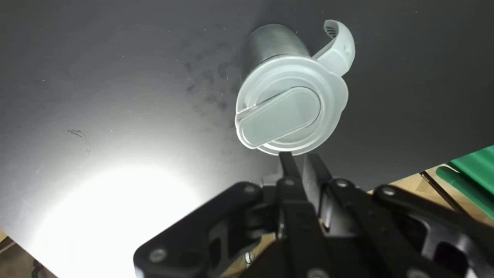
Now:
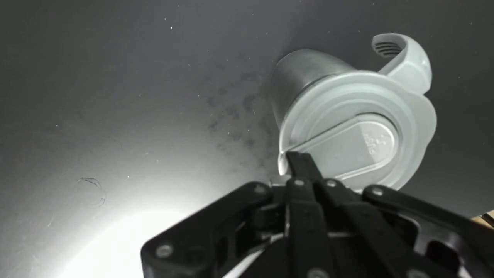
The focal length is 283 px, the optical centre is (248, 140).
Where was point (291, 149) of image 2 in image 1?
[244, 110]
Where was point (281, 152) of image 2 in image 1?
[237, 113]
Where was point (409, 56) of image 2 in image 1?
[335, 45]
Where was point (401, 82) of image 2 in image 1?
[325, 65]
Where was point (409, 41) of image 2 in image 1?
[340, 30]
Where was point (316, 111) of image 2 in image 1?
[262, 83]
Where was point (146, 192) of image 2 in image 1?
[128, 146]
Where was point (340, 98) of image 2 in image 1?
[280, 74]
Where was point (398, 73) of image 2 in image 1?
[325, 58]
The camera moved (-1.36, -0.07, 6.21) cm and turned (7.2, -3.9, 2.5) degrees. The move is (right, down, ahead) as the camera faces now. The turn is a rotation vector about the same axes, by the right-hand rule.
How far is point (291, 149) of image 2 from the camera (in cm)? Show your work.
Same point in image 1: (244, 110)
Lens distortion: small
Corrected for the turn = (244, 110) rotated by (-7.2, 3.9, -2.5) degrees = (263, 145)
Parallax in x = 263 - 291 = -28 px
Pixels from centre = 263 - 248 = 15 px
Depth = (focal length * move right - pixels from centre * move ahead) / parallax = (283 * (-1.36) - 15 * 6.21) / (-28) = (-384.88 - 93.15) / (-28) = -478.03 / (-28) = 17.1 cm
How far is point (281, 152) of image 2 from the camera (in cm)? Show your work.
Same point in image 1: (237, 113)
Lens distortion: small
Corrected for the turn = (237, 113) rotated by (-7.2, 3.9, -2.5) degrees = (256, 149)
Parallax in x = 256 - 281 = -25 px
Pixels from centre = 256 - 248 = 8 px
Depth = (focal length * move right - pixels from centre * move ahead) / parallax = (283 * (-1.36) - 8 * 6.21) / (-25) = (-384.88 - 49.68) / (-25) = -434.56 / (-25) = 17.4 cm
